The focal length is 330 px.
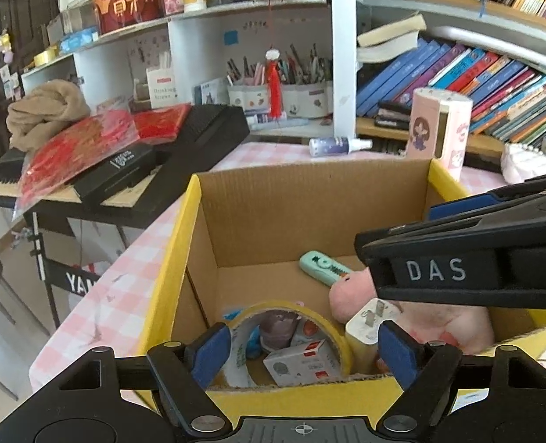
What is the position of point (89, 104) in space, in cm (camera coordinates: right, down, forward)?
(-59.5, -38.3, 89.1)

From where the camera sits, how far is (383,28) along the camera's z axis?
0.518 meters

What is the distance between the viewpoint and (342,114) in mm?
593

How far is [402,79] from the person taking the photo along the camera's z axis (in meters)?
0.584

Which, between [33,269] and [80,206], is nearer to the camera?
[80,206]

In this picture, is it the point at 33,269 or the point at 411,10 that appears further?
the point at 33,269

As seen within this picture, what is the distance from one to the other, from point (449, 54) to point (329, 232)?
48.1 centimetres

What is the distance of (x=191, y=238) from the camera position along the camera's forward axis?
0.251 metres

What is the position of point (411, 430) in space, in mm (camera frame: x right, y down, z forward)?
(27, 42, 52)

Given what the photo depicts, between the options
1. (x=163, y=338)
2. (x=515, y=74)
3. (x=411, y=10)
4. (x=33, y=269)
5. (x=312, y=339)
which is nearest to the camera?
(x=163, y=338)

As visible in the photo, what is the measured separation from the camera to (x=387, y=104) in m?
0.592

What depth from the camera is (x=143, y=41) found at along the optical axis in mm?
947

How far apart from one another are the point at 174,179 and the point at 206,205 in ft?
0.778

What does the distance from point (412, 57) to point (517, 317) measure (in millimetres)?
562

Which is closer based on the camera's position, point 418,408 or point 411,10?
point 418,408

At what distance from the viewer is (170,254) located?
205mm

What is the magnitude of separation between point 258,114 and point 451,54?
454mm

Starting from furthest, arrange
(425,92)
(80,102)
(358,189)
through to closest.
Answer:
(80,102), (425,92), (358,189)

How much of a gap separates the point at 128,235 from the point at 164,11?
78.1cm

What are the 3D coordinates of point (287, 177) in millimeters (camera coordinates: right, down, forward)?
(13, -41, 305)

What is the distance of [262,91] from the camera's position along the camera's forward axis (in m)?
0.777

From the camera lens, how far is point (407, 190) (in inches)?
12.28

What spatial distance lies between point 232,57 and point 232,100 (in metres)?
0.171
